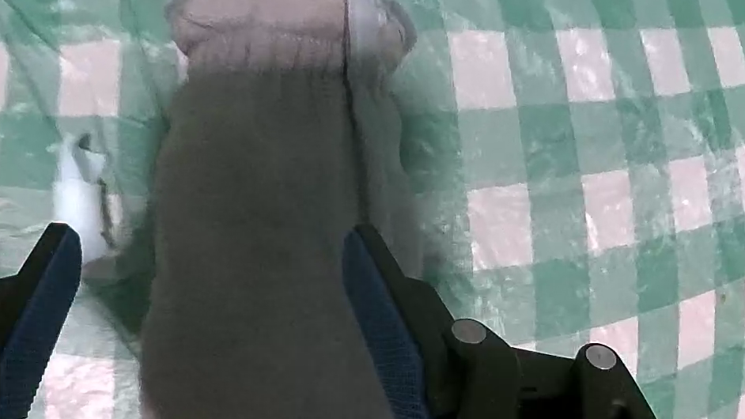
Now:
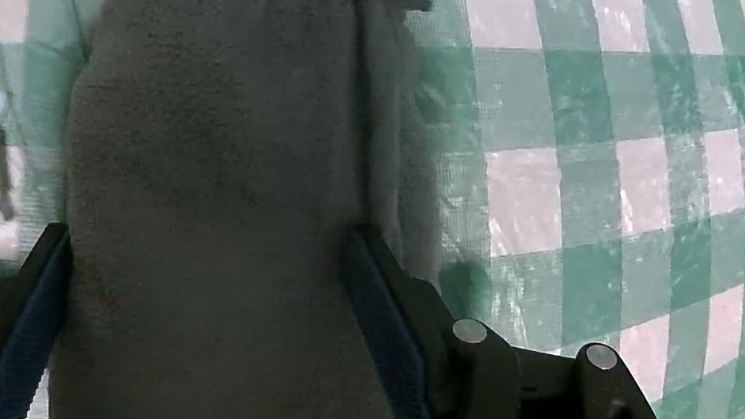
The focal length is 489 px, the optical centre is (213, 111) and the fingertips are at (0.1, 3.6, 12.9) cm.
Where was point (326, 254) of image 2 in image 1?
[334, 271]
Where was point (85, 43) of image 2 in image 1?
[165, 117]
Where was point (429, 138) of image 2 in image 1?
[422, 181]
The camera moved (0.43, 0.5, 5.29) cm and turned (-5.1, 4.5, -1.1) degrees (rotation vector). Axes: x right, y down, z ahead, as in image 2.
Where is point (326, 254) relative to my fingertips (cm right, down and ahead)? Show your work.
Same point in image 1: (334, 271)
Lens distortion: too large to triangulate
Depth by eye ≈ 9.7 cm
Right of the camera ≈ 2.4 cm
Down from the camera ≈ 3.0 cm
Offset = (right, down, depth) - fingertips = (2.4, 3.0, 9.7) - (0.1, 3.6, 12.9) = (2.3, -0.6, -3.2) cm
Between the fingers? maybe
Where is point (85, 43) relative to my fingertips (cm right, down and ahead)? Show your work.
Same point in image 1: (165, 117)
Lens distortion: too large to triangulate
Depth by eye ≈ 14.7 cm
Right of the camera ≈ -4.0 cm
Down from the camera ≈ -2.1 cm
Offset = (right, down, depth) - fingertips = (-4.0, -2.1, 14.7) - (0.1, 3.6, 12.9) = (-4.1, -5.7, 1.8) cm
Between the fingers? no
